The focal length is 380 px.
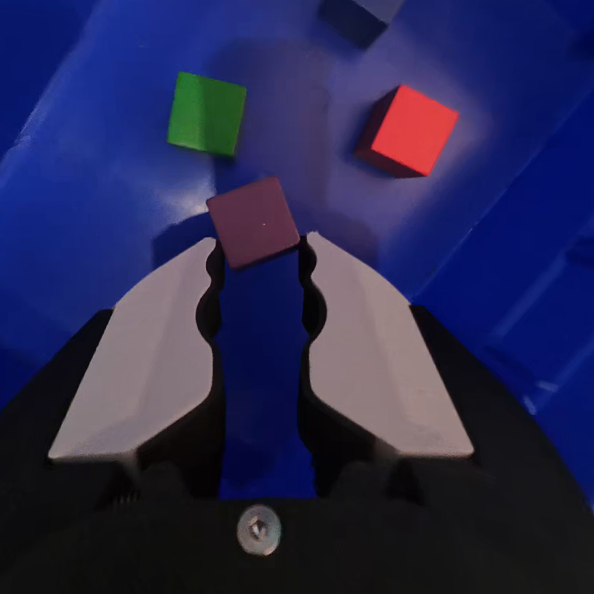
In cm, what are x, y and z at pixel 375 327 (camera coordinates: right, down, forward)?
(1.8, 0.6, 9.2)

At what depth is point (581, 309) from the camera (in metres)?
0.123

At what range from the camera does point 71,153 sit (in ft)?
0.486

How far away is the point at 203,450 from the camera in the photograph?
0.077 m

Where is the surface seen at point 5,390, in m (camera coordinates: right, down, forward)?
(-0.123, 0.038, 0.155)

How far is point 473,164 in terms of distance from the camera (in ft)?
0.566

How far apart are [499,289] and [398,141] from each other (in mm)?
68

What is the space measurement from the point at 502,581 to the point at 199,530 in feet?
0.122

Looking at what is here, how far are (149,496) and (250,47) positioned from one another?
159mm

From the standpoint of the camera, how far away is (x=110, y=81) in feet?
0.467

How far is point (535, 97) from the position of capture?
0.551 feet

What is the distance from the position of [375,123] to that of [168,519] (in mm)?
143

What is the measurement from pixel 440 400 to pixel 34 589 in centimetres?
6.7

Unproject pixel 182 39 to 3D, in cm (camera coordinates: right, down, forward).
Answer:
(-4.6, -10.5, 14.2)

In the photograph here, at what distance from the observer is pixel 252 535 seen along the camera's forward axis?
0.055 m

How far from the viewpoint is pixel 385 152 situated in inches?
5.53

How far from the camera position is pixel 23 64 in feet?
0.403
